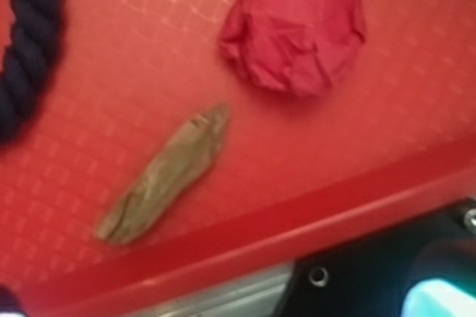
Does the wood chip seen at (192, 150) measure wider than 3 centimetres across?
Nope
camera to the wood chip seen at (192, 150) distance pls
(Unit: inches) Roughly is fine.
~7 inches
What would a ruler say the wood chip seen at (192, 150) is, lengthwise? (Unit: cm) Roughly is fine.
~6 centimetres
